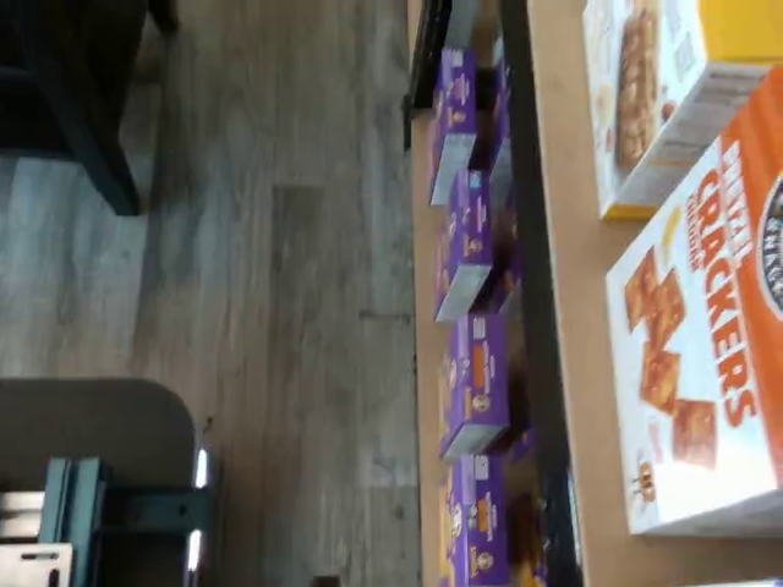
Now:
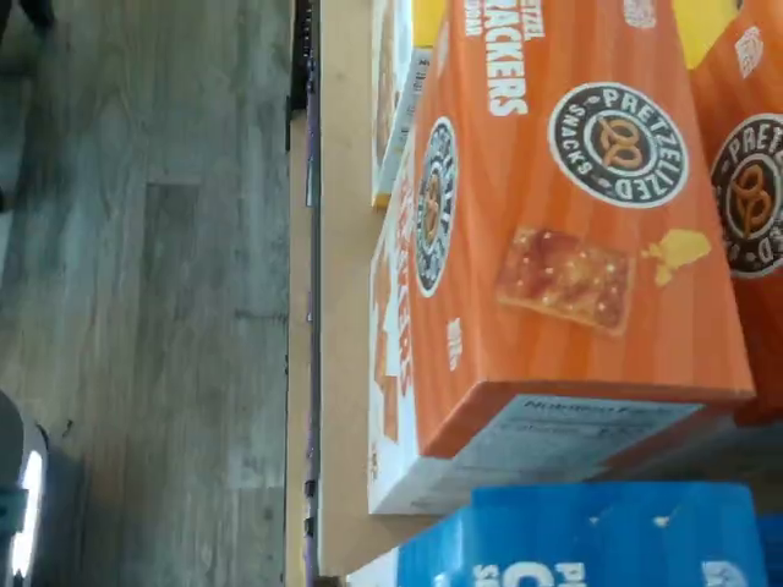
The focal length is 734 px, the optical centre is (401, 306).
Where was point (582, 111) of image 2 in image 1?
out of view
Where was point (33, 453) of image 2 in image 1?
[201, 452]
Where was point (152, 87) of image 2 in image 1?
[274, 91]
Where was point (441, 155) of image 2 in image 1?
out of view
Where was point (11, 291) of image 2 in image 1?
[150, 292]
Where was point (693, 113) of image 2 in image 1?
out of view
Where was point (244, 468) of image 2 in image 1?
[374, 467]
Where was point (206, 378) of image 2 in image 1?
[335, 377]
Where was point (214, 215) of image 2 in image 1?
[337, 217]
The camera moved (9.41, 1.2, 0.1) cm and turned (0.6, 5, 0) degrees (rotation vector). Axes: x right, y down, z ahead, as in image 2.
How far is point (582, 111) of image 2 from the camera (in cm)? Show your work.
Match in image 1: out of view, so can't triangulate
Depth by eye ~ 20.6 cm
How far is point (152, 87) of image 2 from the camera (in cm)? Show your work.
Match in image 1: (274, 91)
Lens distortion: small
Without the rotation = (274, 91) rotated by (-0.6, -5, 0) degrees = (207, 95)
Shift in x = 207 - 152 = 55 px
Pixels from centre = 207 - 401 = -194 px
Depth = (focal length * move right - pixels from centre * move ahead) / shift = (734 * 9.41 - (-194) * 0.1) / 55 = (6906.94 - (-19.4)) / 55 = 6926.34 / 55 = 125.9 cm
